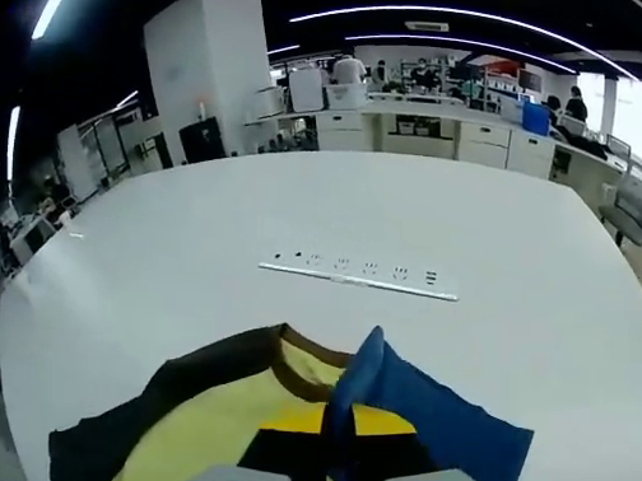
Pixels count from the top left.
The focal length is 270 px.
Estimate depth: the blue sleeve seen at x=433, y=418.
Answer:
Close to 6.4 inches.
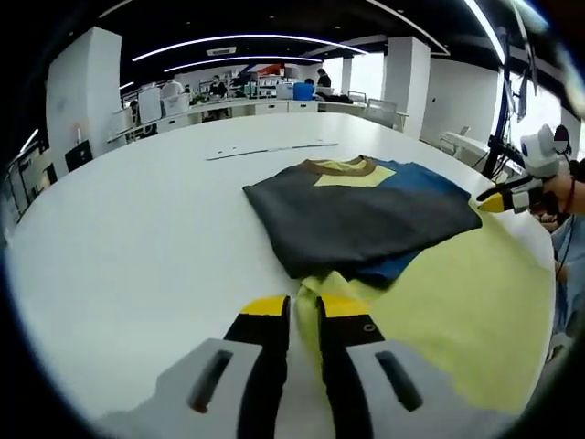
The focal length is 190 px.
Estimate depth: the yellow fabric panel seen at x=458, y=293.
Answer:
Close to 4.6 inches.
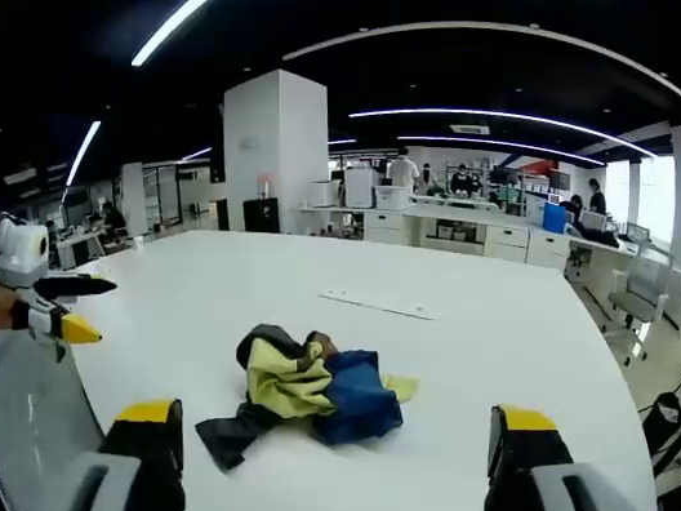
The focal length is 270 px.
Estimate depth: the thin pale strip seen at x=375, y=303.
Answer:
Close to 24.6 inches.
